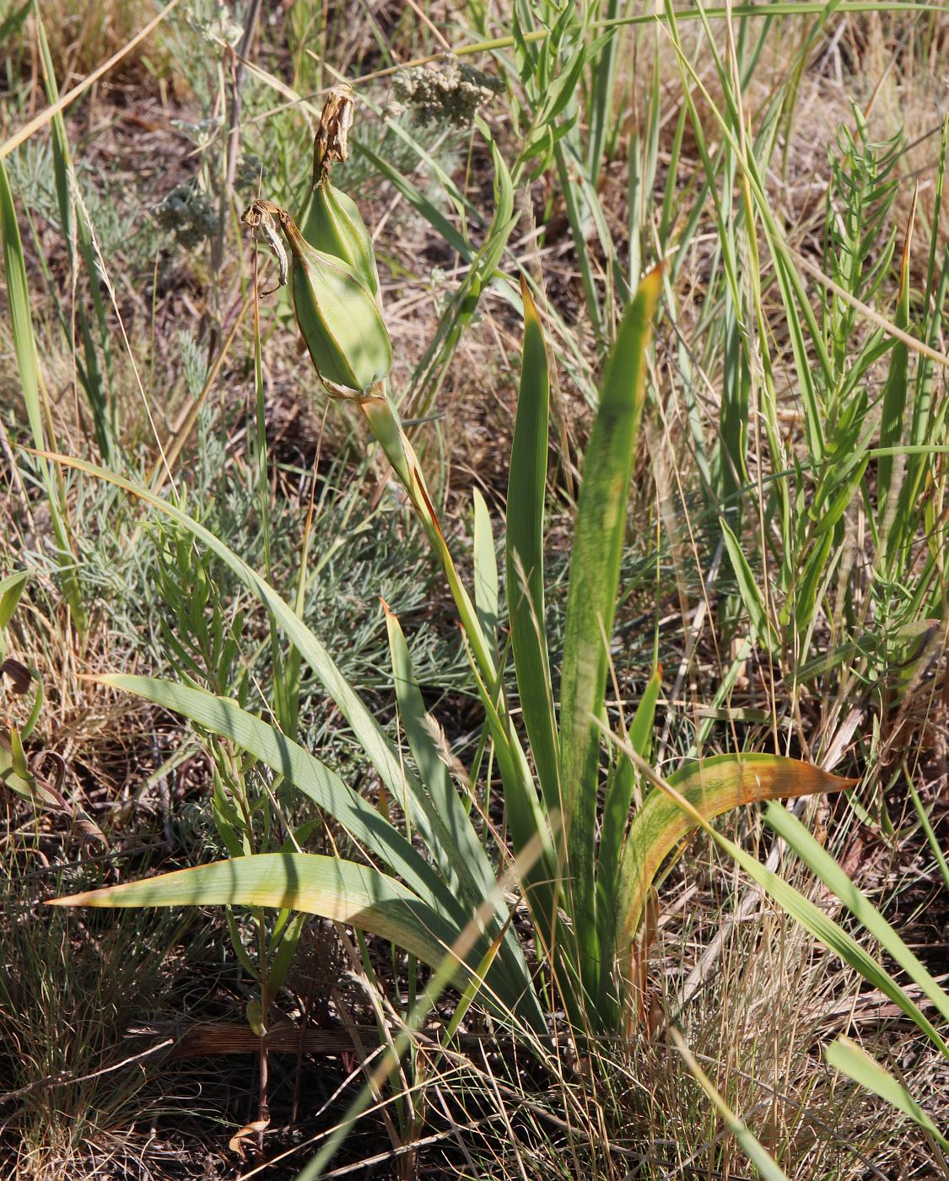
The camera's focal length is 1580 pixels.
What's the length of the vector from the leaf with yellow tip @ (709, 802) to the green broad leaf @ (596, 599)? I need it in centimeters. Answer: 7.0
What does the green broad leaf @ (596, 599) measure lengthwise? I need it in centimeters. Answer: 21.2
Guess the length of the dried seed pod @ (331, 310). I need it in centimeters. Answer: 6.0
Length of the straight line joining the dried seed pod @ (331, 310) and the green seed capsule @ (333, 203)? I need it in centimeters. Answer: 3.5
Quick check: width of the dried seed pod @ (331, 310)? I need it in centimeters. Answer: 2.2
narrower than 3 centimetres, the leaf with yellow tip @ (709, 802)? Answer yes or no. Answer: yes
